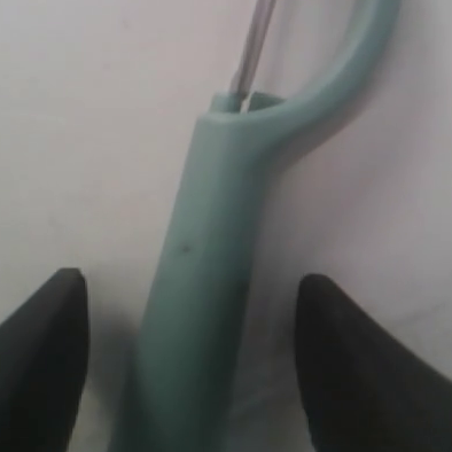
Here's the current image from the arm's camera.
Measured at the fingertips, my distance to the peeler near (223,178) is 0.03 m.
